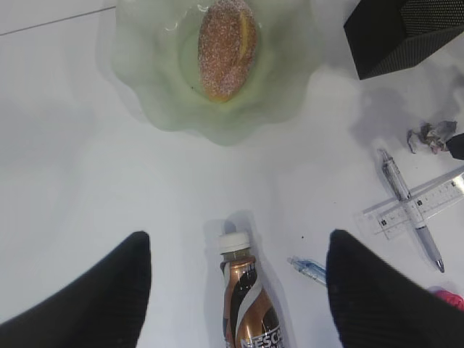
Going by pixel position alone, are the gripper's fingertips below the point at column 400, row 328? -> No
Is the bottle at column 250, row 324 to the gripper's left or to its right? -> Right
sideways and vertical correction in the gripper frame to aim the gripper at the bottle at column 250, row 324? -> Right 0.5 inches, down 7.5 inches
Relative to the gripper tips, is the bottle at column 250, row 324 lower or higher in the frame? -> Lower
